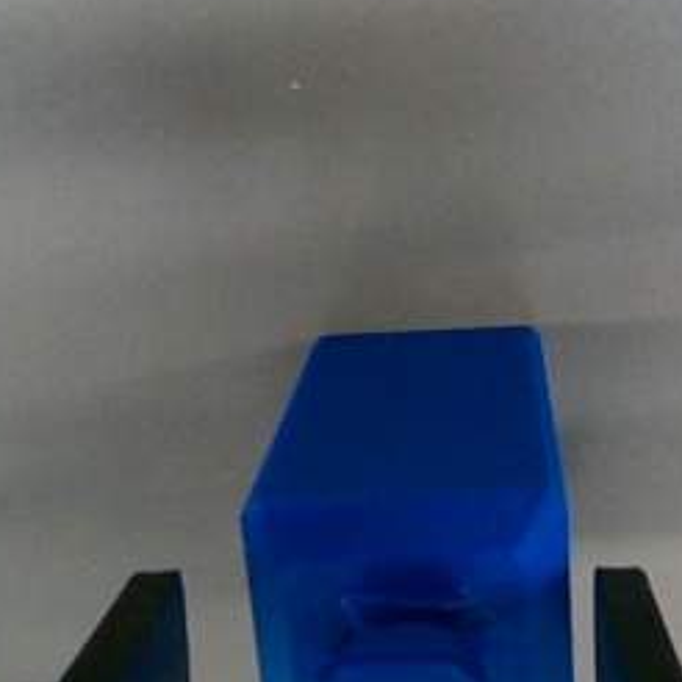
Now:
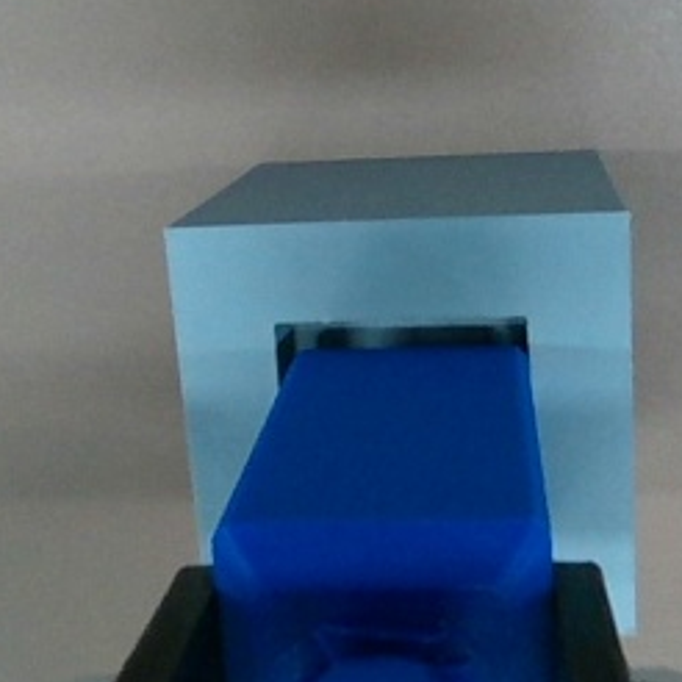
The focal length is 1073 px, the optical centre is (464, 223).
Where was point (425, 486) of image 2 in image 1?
moved
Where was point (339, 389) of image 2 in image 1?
moved
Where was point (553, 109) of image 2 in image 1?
out of view
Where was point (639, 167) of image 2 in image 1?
out of view
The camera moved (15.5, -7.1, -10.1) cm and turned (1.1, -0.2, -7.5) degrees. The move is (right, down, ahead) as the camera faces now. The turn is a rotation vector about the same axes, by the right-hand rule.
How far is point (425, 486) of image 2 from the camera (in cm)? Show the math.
Same point in image 1: it moved, so can't triangulate
Estimated depth: about 15.2 cm
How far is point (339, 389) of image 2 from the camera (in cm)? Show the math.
Same point in image 1: it moved, so can't triangulate
Estimated depth: about 18.9 cm
